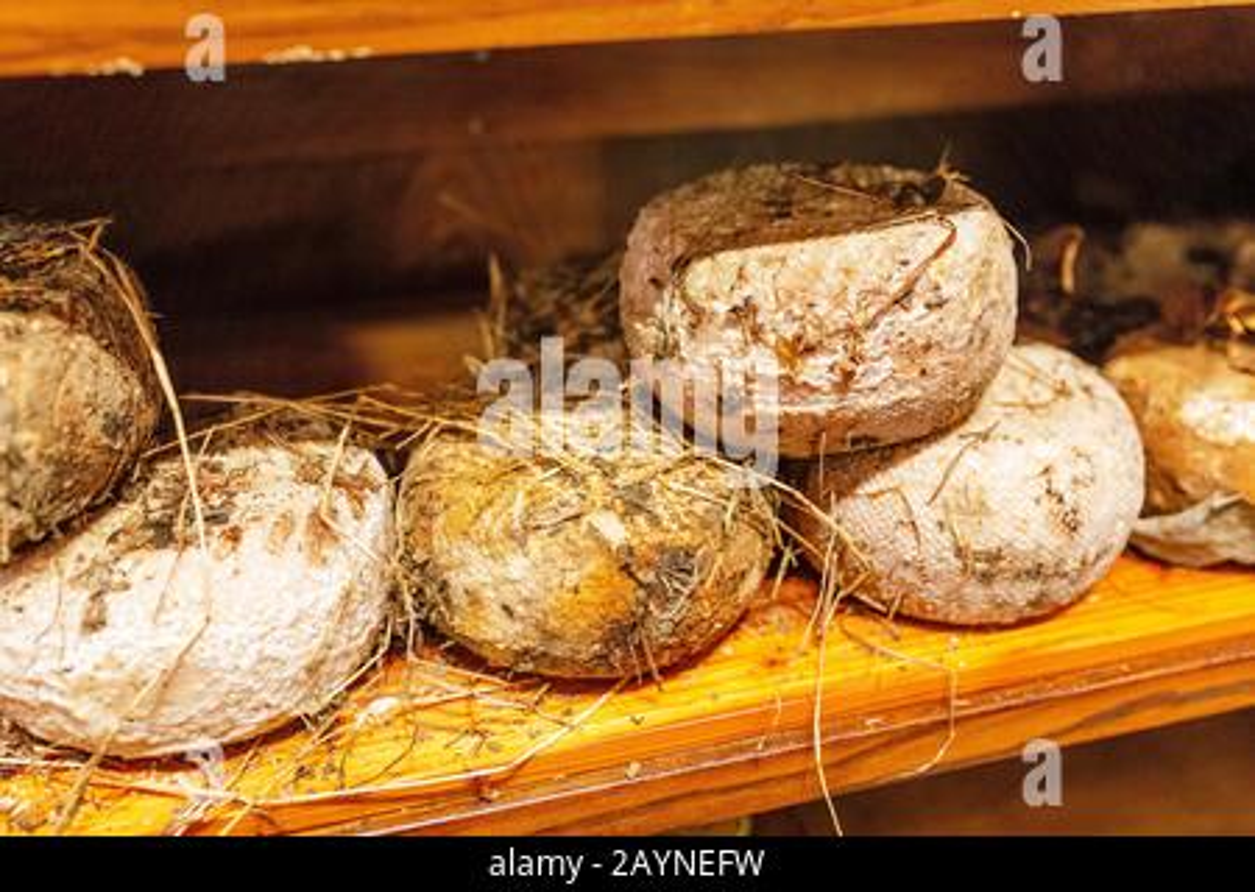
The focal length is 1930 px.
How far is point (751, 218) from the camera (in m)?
0.869
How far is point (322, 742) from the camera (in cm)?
84.9
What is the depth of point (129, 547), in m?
0.803
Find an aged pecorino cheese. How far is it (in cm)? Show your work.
Pixel: (821, 299)
Opposite edges: (623, 288), (1013, 310)
Size in pixels = √((1013 − 623)² + (310 − 288)²) = 391 px
Real size ≈ 17.0 cm
Distance from the camera = focal length × real size / size in pixels = 1930 × 17.0 / 391 = 83.9 cm
